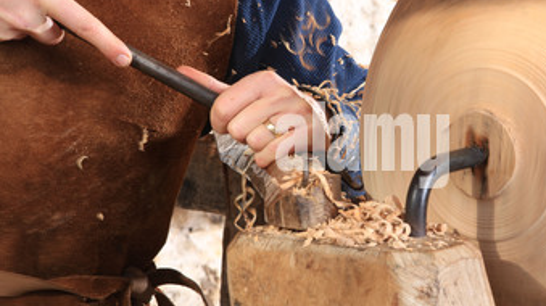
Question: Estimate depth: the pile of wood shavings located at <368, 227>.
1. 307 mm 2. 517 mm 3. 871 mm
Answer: 3

